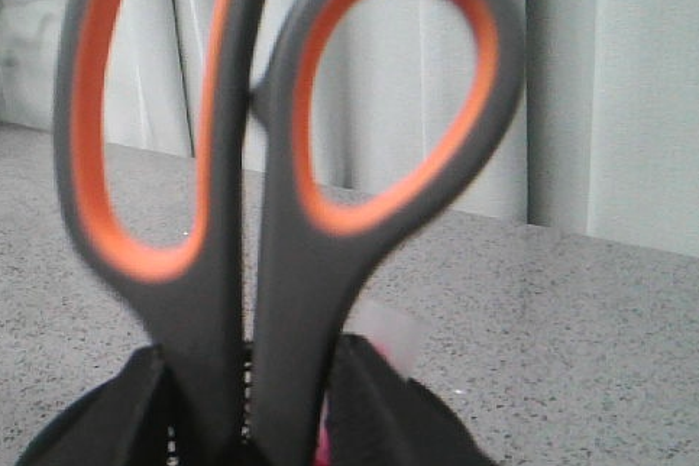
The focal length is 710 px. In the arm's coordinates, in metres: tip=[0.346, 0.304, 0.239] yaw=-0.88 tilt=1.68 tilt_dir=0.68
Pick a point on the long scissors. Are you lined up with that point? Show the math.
Long scissors: at (275, 245)
Going straight down, the gripper lands at: (255, 393)
Gap right in the picture: about 0.006 m
Gap up in the picture: about -0.010 m, ignoring height (the point only appears above the landing spot because of the viewpoint)
Picture right, in the arm's axes = (cos(yaw), sin(yaw)) = (cos(-0.88), sin(-0.88)) = (0.637, -0.771)
Picture up, in the arm's axes = (-sin(yaw), cos(yaw)) = (0.771, 0.637)
Move = gap right * picture right + gap up * picture up = 0.006 * (0.637, -0.771) + (-0.010) * (0.771, 0.637) = (-0.004, -0.011) m
Target = tip + move = (0.346, 0.304) + (-0.004, -0.011) = (0.342, 0.293) m
Distance to move = sqrt((-0.004)^2 + (-0.011)^2) = 0.012 m
Lined up (within 0.02 m)? 0.012 < 0.02, so yes
